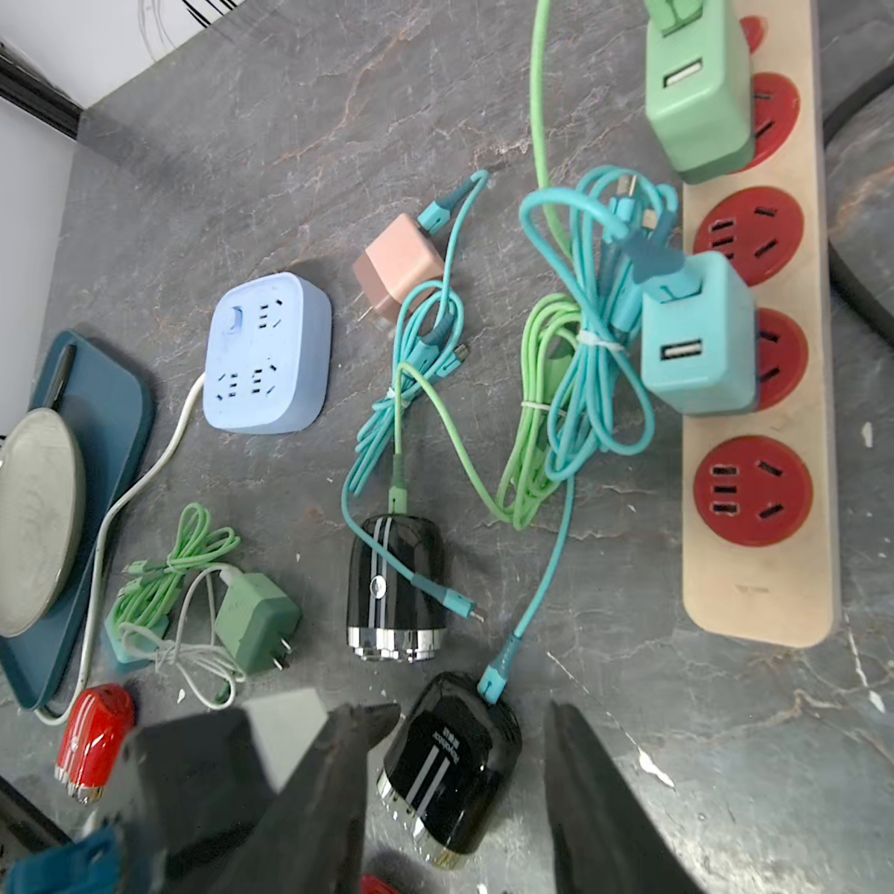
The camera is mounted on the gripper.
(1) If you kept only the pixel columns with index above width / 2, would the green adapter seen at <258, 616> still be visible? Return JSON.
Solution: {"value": "no"}
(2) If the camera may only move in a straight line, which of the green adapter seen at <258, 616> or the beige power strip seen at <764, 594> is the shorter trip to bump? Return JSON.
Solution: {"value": "the beige power strip"}
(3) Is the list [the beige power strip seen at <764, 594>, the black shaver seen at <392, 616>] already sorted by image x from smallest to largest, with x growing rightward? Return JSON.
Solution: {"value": "no"}
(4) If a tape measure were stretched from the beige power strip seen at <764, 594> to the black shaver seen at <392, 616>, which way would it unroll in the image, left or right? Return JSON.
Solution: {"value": "left"}
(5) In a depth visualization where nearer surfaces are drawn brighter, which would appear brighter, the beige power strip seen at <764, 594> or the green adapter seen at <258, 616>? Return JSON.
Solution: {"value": "the beige power strip"}
